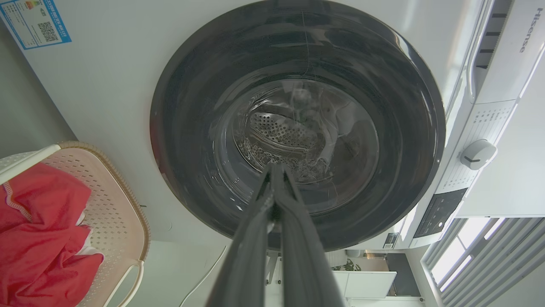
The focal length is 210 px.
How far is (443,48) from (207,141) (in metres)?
0.37

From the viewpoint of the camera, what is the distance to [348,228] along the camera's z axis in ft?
1.41

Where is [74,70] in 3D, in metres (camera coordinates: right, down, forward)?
(-0.332, -0.154, 0.329)

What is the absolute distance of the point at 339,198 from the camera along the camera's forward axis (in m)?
0.42

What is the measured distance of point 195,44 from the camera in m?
0.28

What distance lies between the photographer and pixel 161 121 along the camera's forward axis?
0.33 m

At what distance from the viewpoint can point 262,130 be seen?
395mm

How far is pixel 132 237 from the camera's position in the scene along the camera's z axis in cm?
43.8

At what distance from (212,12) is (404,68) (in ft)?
0.86

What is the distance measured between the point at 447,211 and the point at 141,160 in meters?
0.68

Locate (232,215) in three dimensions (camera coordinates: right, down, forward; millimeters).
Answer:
(-90, 115, 458)

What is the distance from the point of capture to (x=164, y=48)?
29.9 cm

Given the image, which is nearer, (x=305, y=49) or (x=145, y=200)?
(x=305, y=49)

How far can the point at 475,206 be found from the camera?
0.49m

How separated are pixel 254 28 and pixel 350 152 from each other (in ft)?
0.81

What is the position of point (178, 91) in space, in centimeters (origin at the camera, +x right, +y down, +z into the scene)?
(-14.1, -10.7, 30.7)

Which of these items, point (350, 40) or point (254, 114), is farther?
point (254, 114)

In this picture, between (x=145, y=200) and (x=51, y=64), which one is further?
(x=145, y=200)

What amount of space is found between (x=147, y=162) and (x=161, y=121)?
130 millimetres

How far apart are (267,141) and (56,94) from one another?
0.39m

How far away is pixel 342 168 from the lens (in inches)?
15.53
